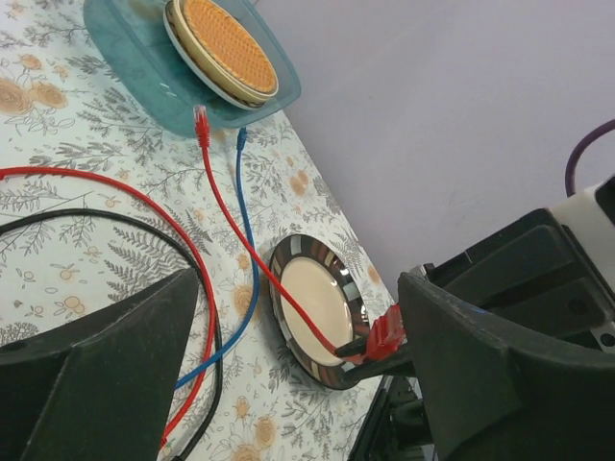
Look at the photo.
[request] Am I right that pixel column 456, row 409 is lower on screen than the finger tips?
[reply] Yes.
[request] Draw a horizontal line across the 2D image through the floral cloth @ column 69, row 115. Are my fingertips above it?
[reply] No.
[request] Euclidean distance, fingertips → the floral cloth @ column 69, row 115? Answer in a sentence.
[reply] The gap from the gripper tips to the floral cloth @ column 69, row 115 is around 0.355 m.
